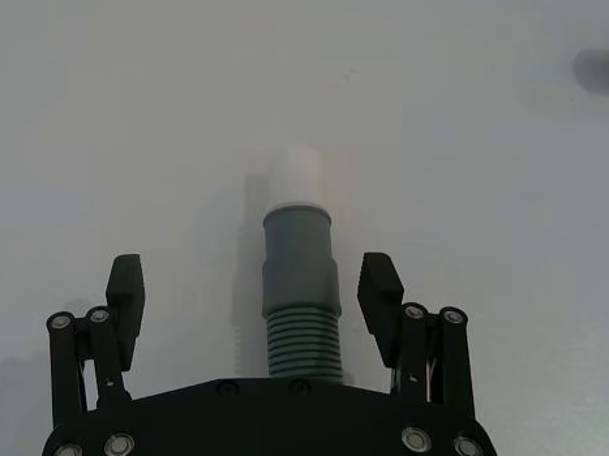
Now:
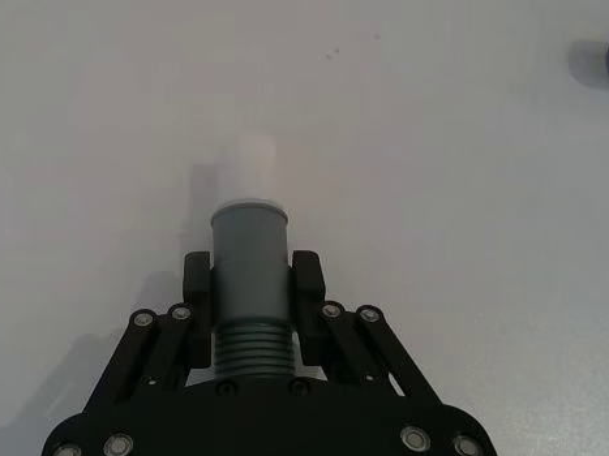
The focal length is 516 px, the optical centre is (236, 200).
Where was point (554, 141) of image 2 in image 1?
[561, 144]
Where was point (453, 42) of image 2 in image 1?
[463, 57]
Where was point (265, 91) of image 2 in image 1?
[291, 109]
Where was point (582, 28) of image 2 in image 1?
[587, 38]
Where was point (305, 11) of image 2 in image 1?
[327, 35]
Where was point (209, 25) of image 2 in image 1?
[240, 52]
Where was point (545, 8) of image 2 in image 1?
[552, 22]
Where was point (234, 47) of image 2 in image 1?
[263, 70]
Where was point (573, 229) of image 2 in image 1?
[579, 224]
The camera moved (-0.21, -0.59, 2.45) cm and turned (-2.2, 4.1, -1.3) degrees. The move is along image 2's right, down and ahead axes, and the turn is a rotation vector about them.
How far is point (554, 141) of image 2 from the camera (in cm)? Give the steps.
In image 1: (561, 144)
Lens distortion: small
Without the rotation = (561, 144) rotated by (2.2, -4.1, 1.3) degrees = (514, 133)
Shift in x = 514 - 554 = -40 px
Pixels from centre = 514 - 236 = 278 px
Depth = (focal length · move right - pixels from centre · move ahead) / shift = (516 · (-0.21) - 278 · 2.45) / (-40) = (-108.36 - 681.1) / (-40) = -789.46 / (-40) = 19.7 cm
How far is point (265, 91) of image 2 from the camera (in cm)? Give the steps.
In image 1: (291, 109)
Lens distortion: small
Without the rotation = (291, 109) rotated by (2.2, -4.1, 1.3) degrees = (256, 90)
Shift in x = 256 - 265 = -9 px, too small to triangulate
Depth by eye ≈ 20.9 cm
